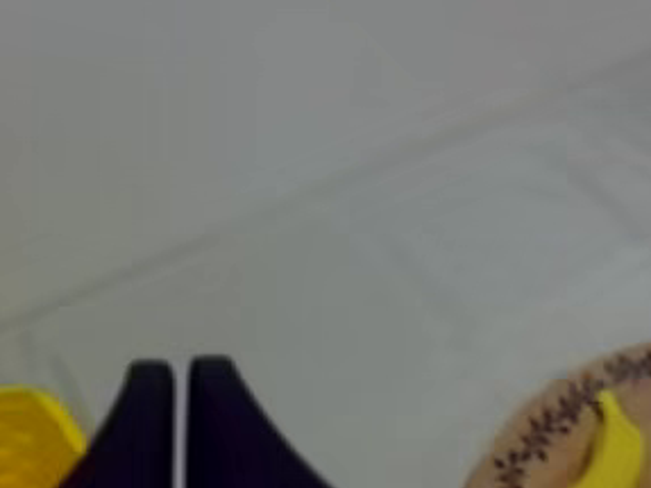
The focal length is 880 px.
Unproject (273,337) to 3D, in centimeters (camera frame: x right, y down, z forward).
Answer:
(-3.8, 6.8, 64.0)

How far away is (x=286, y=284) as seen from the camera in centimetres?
67.7

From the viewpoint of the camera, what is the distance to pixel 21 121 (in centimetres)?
59.4

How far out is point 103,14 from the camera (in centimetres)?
58.5

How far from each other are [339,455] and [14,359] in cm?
27.5

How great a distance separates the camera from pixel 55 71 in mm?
588

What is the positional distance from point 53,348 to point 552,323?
1.241 feet

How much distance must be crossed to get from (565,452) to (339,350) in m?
0.18

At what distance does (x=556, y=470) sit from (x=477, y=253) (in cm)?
21.2

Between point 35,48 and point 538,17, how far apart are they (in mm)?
450

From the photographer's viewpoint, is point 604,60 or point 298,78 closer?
point 298,78

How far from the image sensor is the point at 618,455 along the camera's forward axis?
49.0 centimetres

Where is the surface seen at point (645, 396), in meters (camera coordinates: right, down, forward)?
(0.215, 0.099, 0.549)

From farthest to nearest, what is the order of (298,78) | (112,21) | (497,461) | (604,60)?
(604,60) → (298,78) → (112,21) → (497,461)

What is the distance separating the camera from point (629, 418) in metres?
0.54

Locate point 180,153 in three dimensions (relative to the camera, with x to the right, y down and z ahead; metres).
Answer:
(-0.111, -0.070, 0.668)

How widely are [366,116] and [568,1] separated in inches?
9.24

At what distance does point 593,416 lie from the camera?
0.54 meters

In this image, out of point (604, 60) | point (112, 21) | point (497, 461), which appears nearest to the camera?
point (497, 461)

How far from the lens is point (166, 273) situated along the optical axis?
0.70 meters

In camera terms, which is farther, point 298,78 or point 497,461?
point 298,78

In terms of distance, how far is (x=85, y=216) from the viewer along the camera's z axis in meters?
0.66

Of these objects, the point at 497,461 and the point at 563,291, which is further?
the point at 563,291
